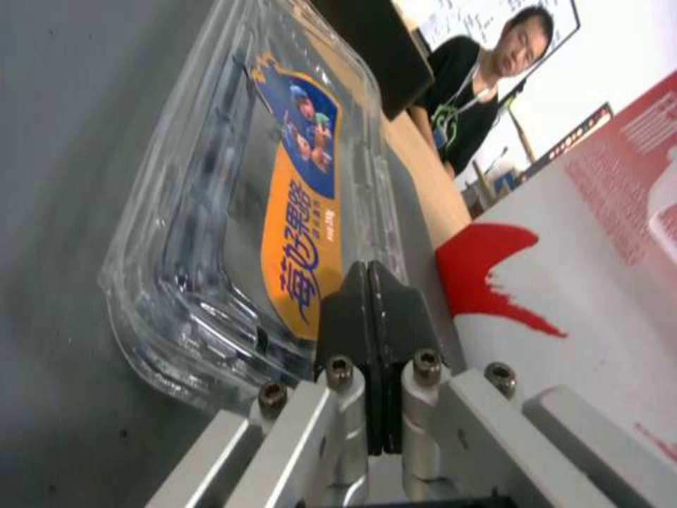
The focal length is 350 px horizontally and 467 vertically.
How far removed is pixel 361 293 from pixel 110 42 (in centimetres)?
12.3

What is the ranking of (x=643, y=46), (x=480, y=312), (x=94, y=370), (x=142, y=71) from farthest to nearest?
(x=643, y=46) > (x=480, y=312) > (x=142, y=71) > (x=94, y=370)

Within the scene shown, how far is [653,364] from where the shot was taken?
217 millimetres

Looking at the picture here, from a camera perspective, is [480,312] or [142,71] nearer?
[142,71]

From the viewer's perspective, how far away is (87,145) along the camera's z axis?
10.9 centimetres

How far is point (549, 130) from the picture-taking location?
271.3 cm

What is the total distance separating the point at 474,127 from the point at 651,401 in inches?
71.66

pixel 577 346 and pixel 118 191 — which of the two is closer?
pixel 118 191

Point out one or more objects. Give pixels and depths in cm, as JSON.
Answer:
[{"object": "bag", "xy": [599, 232], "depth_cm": 26.6}]

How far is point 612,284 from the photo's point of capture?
24.9cm

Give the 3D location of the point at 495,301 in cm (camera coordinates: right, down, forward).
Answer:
(14.2, 2.9, 30.9)

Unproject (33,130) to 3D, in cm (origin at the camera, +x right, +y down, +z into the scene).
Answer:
(-8.6, -2.7, 9.8)

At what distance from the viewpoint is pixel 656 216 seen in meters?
0.236

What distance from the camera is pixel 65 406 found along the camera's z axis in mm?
78

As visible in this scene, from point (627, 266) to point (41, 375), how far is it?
12.71 inches

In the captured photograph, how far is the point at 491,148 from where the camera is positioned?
2802mm

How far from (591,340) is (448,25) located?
251.8 centimetres

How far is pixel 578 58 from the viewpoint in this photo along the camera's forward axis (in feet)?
8.007
